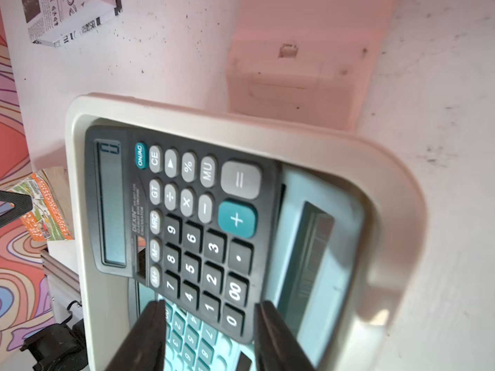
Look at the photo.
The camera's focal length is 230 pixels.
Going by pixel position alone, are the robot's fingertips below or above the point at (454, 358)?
The robot's fingertips appear above the point at (454, 358) in the 2D image.
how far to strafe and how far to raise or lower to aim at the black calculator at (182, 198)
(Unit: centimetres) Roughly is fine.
Move 2 centimeters left and 1 centimeter up to align with the black calculator at (182, 198).
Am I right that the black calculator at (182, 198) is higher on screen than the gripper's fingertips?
Yes.
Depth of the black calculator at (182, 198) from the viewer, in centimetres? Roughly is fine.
Somewhere near 15 centimeters.
